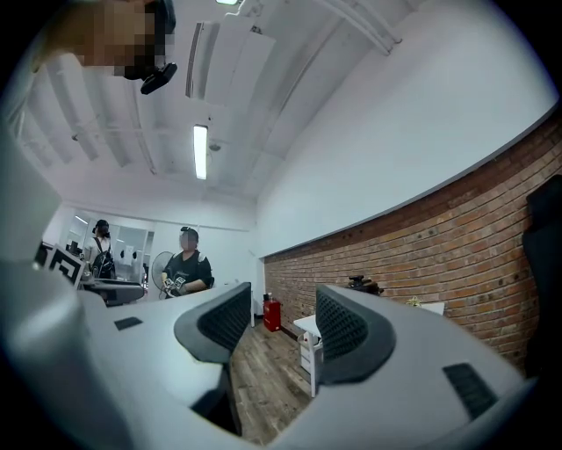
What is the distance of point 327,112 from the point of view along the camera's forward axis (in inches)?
51.43

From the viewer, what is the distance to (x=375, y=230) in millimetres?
920

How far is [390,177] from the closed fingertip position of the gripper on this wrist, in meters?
1.00

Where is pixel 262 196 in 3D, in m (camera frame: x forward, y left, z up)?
(3.247, 0.465, 0.623)

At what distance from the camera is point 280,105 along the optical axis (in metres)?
1.49

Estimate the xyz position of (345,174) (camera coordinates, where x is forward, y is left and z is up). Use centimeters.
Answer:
(106.7, -56.0, 41.3)

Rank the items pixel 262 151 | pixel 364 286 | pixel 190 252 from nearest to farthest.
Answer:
pixel 364 286 → pixel 190 252 → pixel 262 151

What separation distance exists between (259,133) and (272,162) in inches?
25.14

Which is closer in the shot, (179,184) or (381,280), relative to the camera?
(381,280)

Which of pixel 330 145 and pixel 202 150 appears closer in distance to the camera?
pixel 330 145

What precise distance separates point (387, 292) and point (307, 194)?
125.4 centimetres

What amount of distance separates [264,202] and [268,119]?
5.751 ft

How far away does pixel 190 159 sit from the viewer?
2.44m

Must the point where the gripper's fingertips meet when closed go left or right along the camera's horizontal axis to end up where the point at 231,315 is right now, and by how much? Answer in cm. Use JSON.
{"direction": "left", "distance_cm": 2.5}

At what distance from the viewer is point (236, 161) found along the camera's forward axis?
2.43m

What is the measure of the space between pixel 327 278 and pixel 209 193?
131.14 inches

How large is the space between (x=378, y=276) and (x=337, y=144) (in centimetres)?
124.0

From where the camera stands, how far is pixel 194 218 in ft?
9.47

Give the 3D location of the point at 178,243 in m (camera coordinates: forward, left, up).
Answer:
(2.555, 2.337, -0.509)

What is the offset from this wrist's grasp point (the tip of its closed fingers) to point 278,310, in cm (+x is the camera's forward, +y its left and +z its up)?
(200.4, 4.5, -153.9)

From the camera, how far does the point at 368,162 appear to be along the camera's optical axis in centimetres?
86.1

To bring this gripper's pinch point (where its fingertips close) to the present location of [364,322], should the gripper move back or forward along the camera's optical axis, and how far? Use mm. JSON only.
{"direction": "back", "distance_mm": 60}

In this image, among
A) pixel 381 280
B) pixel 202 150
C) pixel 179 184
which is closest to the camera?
pixel 381 280

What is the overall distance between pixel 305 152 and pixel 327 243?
1234mm

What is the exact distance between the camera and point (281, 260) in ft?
7.72

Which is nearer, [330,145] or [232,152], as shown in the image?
[330,145]

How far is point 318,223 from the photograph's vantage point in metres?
1.35
